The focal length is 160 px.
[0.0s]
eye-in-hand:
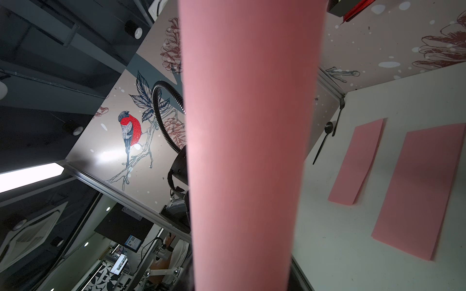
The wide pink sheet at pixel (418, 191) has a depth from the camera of 372 mm.
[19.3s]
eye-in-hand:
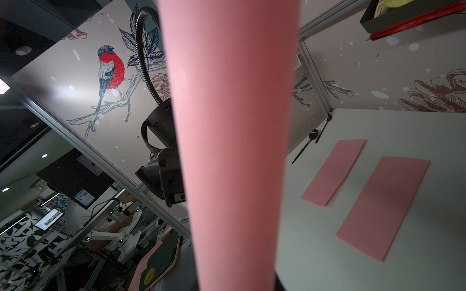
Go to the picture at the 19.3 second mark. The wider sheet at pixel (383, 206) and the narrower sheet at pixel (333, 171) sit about 190 mm from each other.
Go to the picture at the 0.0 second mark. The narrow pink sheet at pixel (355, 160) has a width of 95 mm.
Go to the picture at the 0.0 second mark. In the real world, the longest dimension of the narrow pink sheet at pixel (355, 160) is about 306 mm.
